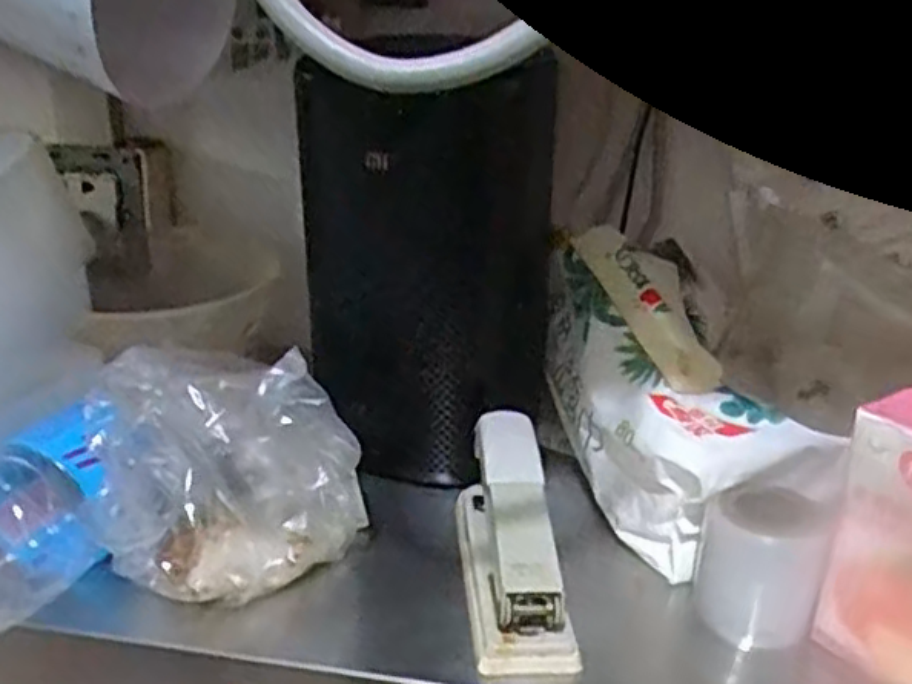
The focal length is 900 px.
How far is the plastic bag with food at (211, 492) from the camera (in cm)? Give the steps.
Edge pixels: (91, 510), (366, 510)
Real size ≈ 11.4 cm
Size in the image = 366 − 91 = 275 px
Depth = focal length × real size / size in the image = 900 × 11.4 / 275 = 37.3 cm
